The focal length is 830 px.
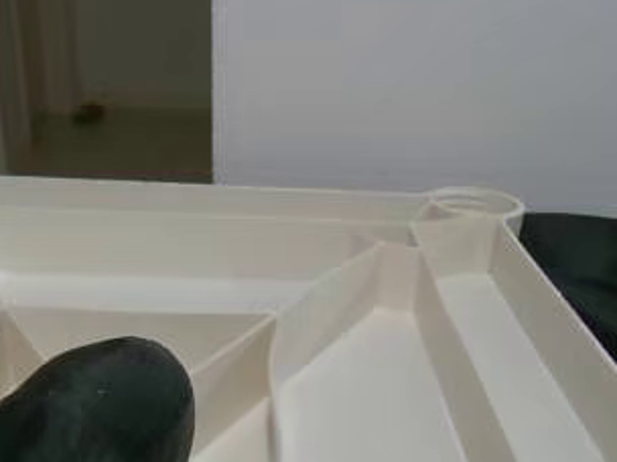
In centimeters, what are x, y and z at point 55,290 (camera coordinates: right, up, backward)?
(-11.1, -2.7, -36.7)

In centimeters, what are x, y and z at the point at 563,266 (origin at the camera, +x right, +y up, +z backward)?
(15.1, -2.1, -48.0)

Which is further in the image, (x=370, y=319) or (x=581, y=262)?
(x=581, y=262)

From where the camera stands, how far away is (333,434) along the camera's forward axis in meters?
0.29

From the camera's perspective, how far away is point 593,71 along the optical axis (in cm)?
49.8

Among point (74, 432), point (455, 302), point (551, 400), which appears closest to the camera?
point (74, 432)

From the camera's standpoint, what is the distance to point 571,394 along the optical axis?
30.0 centimetres

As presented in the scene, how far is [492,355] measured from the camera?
1.109 feet

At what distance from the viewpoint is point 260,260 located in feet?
1.29

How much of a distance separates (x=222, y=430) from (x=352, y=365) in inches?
3.18

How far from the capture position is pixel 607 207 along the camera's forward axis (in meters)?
0.52

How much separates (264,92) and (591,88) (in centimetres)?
19.6

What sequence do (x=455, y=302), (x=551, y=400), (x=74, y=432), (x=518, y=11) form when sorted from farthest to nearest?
1. (x=518, y=11)
2. (x=455, y=302)
3. (x=551, y=400)
4. (x=74, y=432)

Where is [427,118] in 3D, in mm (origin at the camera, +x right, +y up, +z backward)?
(71, 66, -498)

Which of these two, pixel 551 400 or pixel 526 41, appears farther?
pixel 526 41

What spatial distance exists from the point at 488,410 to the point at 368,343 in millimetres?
78

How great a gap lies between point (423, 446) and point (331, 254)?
0.453 ft

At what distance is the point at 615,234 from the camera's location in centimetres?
50.9

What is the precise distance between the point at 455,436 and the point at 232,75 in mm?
271

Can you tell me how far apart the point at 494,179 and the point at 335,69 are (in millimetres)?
118

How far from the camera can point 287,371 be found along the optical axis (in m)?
0.32

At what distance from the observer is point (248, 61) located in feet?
1.58

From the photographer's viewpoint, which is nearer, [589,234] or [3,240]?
[3,240]
